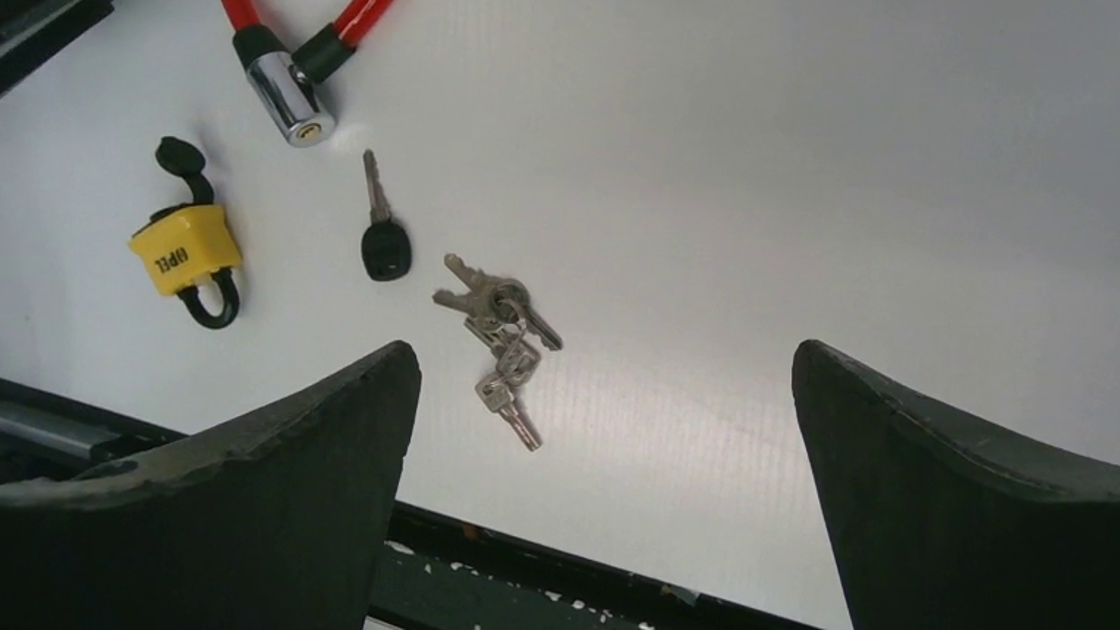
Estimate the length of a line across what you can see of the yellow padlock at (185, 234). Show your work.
Actual size ≈ 4.8 cm
Opposite edges: (136, 254), (225, 220)
Size in the image = √((225 − 136)² + (254 − 220)²) = 95 px
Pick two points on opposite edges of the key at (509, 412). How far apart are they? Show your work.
Actual size ≈ 3.9 cm
Opposite edges: (485, 379), (536, 448)
Size in the image = √((536 − 485)² + (448 − 379)²) = 86 px
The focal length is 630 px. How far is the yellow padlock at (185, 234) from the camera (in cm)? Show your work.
Distance = focal length × actual size / size in the image = 630 × 4.8 / 95 = 31.8 cm
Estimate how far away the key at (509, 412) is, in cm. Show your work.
Distance = focal length × actual size / size in the image = 630 × 3.9 / 86 = 28.6 cm
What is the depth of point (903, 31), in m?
0.215
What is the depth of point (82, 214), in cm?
38.8
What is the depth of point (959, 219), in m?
0.216
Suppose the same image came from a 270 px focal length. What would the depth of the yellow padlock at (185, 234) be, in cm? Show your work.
Distance = focal length × actual size / size in the image = 270 × 4.8 / 95 = 13.6 cm
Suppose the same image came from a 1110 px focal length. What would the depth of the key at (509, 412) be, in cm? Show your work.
Distance = focal length × actual size / size in the image = 1110 × 3.9 / 86 = 50.3 cm
